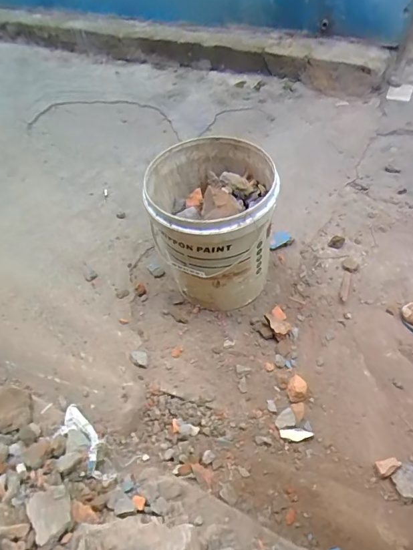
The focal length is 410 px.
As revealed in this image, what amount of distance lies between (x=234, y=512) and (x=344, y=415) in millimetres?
364

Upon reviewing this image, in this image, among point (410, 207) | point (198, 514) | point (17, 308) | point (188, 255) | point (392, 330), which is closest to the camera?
point (198, 514)

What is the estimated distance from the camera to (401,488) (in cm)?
82.6

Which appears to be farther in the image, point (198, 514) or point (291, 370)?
point (291, 370)

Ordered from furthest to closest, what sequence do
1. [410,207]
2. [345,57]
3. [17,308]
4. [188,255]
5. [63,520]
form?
[345,57] > [410,207] > [17,308] > [188,255] > [63,520]

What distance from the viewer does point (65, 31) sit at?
191.9 cm

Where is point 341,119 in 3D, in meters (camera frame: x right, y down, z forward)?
(0.541, -0.624, 1.597)

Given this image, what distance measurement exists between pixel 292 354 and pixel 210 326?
0.225 m

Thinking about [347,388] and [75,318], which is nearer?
[347,388]

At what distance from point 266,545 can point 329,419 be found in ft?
1.136

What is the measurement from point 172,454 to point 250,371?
25.8 cm

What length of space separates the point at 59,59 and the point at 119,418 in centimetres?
179.0

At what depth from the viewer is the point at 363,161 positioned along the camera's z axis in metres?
1.475

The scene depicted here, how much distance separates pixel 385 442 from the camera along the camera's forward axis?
35.60 inches

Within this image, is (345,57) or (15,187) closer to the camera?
(15,187)

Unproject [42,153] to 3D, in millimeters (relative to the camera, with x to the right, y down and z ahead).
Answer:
(-624, -464, 1575)

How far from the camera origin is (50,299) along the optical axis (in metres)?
1.203

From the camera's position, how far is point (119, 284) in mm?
1209

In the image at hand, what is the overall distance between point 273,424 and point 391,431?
0.263 m

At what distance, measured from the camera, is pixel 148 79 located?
5.922 feet

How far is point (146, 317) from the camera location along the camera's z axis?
1.140 metres

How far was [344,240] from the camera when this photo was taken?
1.267 m

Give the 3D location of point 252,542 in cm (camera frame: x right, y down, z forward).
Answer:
(7.5, 42.8, 66.6)
